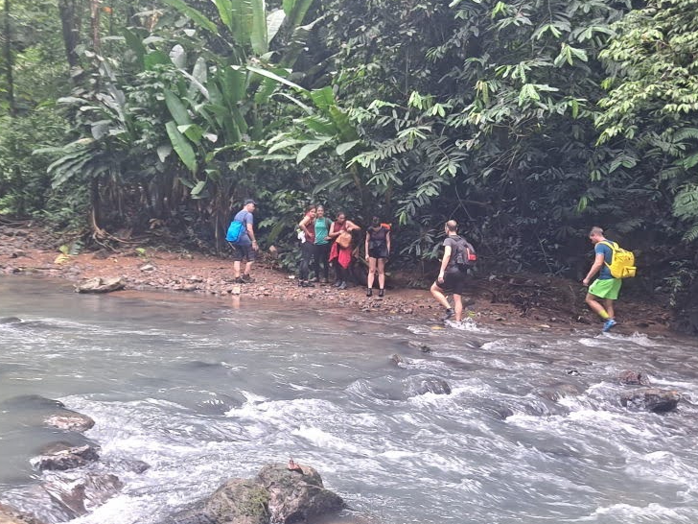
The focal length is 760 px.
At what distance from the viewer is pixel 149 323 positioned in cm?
1134

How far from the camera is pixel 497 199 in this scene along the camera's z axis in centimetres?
1527

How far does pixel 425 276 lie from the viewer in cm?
1554

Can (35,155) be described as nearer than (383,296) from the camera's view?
No

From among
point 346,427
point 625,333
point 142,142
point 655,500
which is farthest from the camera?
point 142,142

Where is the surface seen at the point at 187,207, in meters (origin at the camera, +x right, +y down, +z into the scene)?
(-3.84, -1.28, 17.82)

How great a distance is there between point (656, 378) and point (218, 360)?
18.3 ft

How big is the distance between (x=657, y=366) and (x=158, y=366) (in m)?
6.71

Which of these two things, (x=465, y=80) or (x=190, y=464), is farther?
(x=465, y=80)

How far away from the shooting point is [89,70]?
58.5 feet

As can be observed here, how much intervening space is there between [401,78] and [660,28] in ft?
16.8

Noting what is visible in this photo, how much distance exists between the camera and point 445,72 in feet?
49.6

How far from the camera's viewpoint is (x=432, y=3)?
14398 mm

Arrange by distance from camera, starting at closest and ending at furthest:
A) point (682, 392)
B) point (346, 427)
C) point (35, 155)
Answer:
point (346, 427)
point (682, 392)
point (35, 155)

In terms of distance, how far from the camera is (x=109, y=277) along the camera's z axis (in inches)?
594

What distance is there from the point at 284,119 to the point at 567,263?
671 cm

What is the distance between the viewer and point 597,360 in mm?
10659

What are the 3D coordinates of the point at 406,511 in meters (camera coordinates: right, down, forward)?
(0.42, 1.85, 5.58)

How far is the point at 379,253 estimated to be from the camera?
1442 cm

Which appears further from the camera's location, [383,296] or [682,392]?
[383,296]

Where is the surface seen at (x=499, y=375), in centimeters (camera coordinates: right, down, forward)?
(187, 143, 949)

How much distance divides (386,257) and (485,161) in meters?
2.59

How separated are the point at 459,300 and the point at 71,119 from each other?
37.1ft
